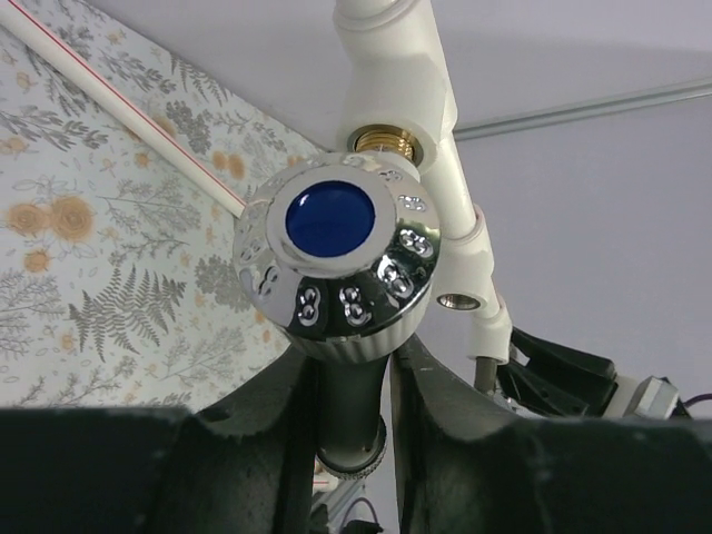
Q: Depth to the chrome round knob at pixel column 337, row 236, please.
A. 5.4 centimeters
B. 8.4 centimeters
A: B
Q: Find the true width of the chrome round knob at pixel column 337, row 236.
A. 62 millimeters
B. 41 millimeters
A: B
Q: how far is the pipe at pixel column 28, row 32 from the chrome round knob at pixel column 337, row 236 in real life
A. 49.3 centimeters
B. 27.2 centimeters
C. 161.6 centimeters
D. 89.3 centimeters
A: A
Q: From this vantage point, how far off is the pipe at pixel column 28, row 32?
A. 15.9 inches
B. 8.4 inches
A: A
